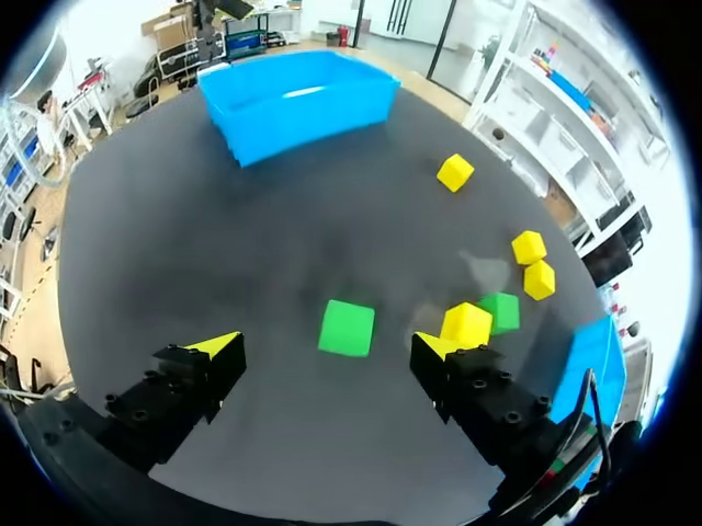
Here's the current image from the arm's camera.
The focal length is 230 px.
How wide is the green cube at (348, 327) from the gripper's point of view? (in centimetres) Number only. 3.0
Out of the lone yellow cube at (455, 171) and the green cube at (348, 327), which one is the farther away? lone yellow cube
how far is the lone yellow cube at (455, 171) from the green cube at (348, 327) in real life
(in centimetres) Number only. 20.2
